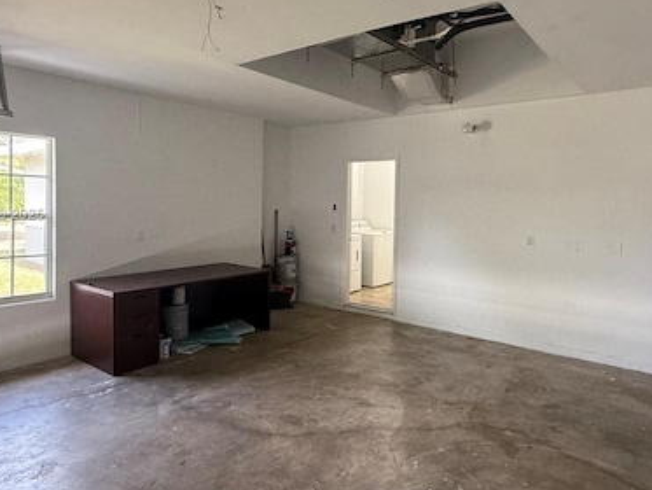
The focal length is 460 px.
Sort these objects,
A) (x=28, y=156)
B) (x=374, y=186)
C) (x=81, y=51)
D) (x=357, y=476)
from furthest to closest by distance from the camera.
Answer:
(x=374, y=186) → (x=28, y=156) → (x=81, y=51) → (x=357, y=476)

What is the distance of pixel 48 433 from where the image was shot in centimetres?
324

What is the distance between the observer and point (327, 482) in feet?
8.47

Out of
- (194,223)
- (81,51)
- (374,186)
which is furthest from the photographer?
(374,186)

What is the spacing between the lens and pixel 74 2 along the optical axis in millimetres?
2705

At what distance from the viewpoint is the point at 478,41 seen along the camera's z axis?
468 centimetres

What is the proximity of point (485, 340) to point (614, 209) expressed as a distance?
191 centimetres

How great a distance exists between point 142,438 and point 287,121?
14.4 ft

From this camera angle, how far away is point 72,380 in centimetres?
410

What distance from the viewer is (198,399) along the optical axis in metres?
3.67

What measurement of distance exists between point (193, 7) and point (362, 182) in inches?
233

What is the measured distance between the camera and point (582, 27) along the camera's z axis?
2537 mm

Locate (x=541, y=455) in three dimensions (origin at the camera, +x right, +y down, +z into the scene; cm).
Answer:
(131, 126, 273)

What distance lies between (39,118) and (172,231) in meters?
1.66

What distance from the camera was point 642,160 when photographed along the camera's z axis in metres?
3.79

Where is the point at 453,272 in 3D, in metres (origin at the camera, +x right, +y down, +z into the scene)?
(1.49, 0.30, 5.18)

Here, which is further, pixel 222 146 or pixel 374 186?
pixel 374 186

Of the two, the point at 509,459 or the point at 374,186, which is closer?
the point at 509,459

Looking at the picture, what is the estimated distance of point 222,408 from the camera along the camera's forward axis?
3.51 m

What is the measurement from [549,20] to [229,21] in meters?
1.91

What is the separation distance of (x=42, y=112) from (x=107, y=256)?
144 cm

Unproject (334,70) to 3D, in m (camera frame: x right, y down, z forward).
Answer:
(0.11, -1.79, 4.62)

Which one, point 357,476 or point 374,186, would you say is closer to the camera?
point 357,476
